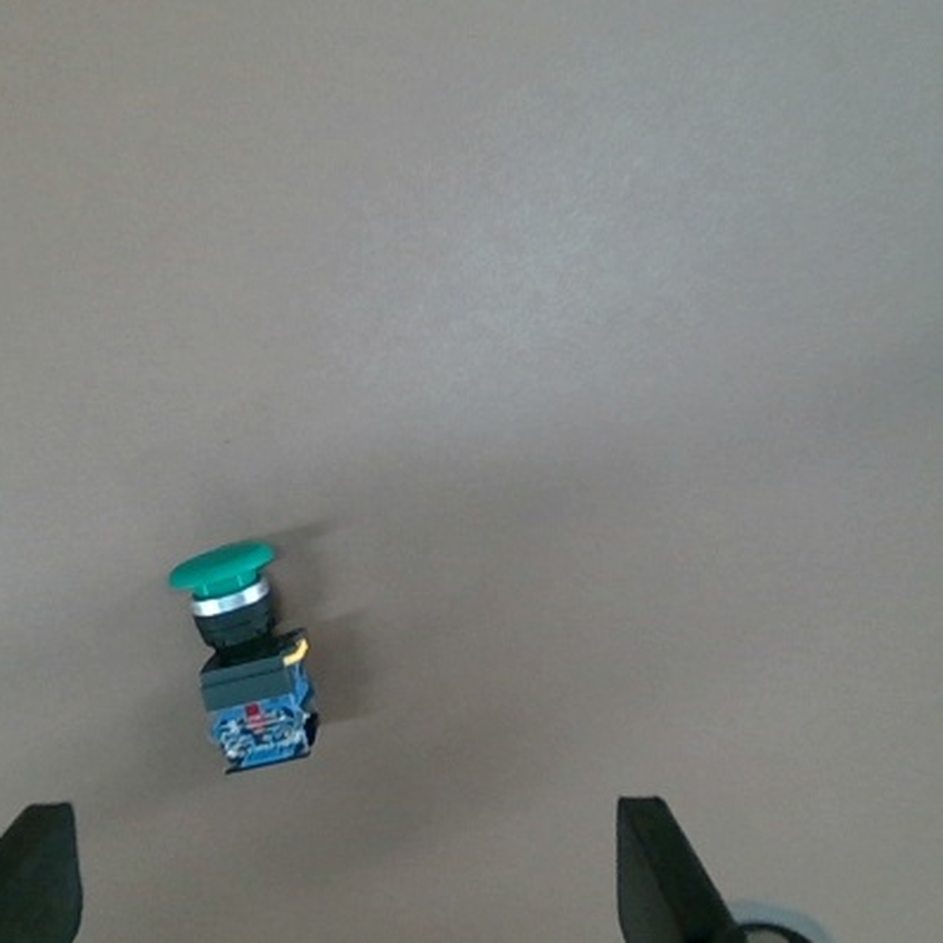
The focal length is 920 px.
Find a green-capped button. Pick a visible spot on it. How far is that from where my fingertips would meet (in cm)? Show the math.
Where the fingertips would meet: at (347, 816), depth: about 16.4 cm
Green-capped button: at (221, 572), depth: about 32.9 cm
Ahead = object depth - fingertip depth = 32.9 - 16.4 = 16.5 cm
Right of the fingertips: about -5.6 cm
Down from the fingertips: about -2.8 cm
Distance = sqrt(ahead^2 + right^2 + down^2) = sqrt(16.5^2 + (-5.6)^2 + (-2.8)^2) = 17.6 cm
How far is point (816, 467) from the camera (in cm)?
33.9
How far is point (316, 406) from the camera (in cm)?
34.6
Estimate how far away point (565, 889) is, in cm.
36.2
